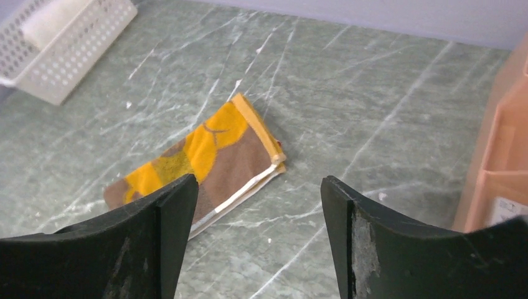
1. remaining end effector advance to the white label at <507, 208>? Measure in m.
0.032 m
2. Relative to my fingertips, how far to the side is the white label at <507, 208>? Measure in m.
0.220 m right
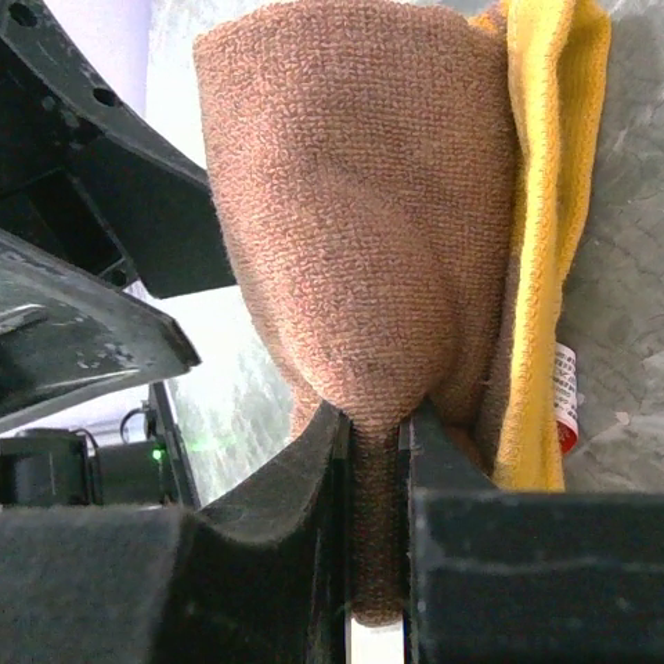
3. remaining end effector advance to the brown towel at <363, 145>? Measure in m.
0.021 m
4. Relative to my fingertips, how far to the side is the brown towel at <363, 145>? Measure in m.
0.004 m left
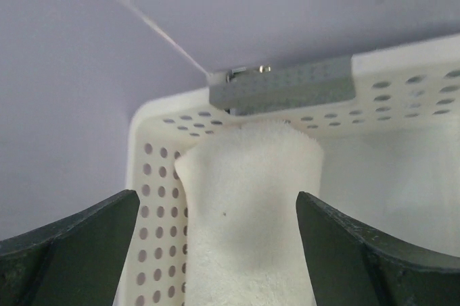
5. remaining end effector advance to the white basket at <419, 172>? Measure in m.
0.033 m
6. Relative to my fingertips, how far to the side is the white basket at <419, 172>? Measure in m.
0.128 m right
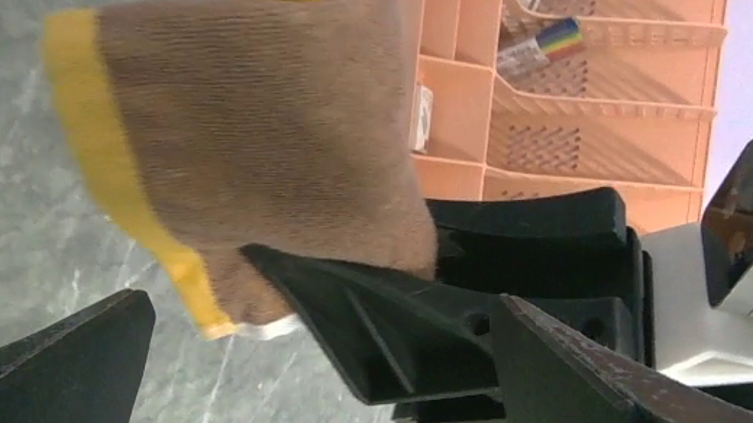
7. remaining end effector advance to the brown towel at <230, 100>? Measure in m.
0.046 m
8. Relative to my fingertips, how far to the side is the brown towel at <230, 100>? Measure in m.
0.023 m left
